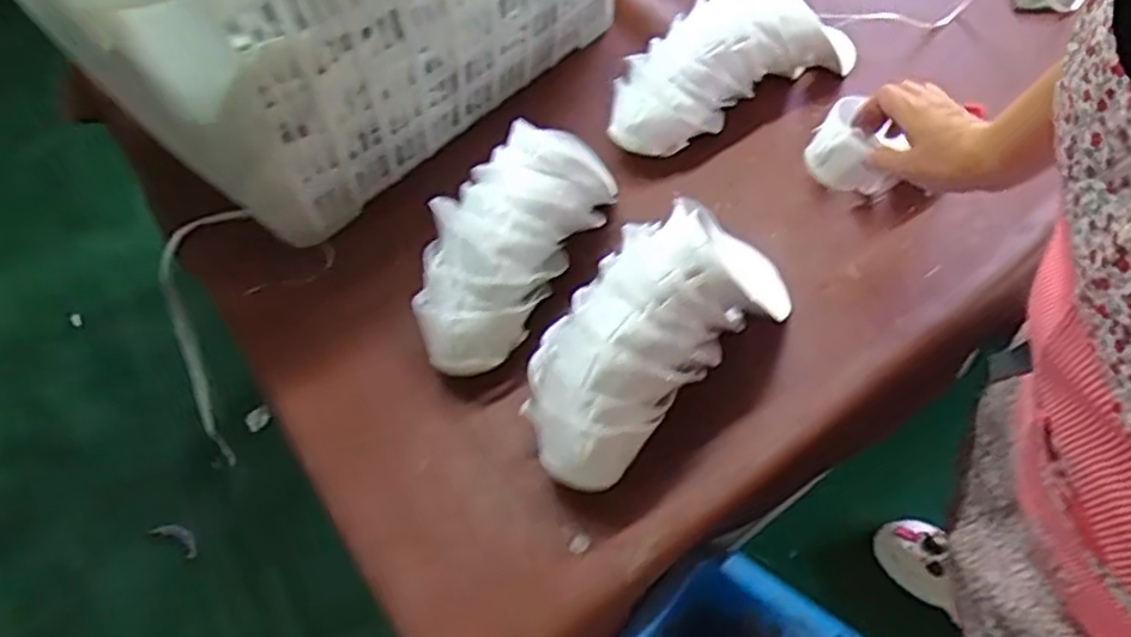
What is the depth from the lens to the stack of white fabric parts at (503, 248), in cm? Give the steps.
Edges: (585, 142), (432, 366)
Physical span across the line of sight ≈ 27.6 cm
Span in the image = sqrt((585 - 432)^2 + (366 - 142)^2) = 271 px
Focal length ≈ 760 px
Depth = focal length * physical span / span in the image = 760 * 27.6 / 271 = 77.4 cm
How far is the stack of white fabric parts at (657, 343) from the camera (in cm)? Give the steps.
Edges: (541, 466), (762, 253)
Physical span across the line of sight ≈ 27.2 cm
Span in the image = sqrt((762 - 541)^2 + (466 - 253)^2) = 307 px
Depth = focal length * physical span / span in the image = 760 * 27.2 / 307 = 67.3 cm
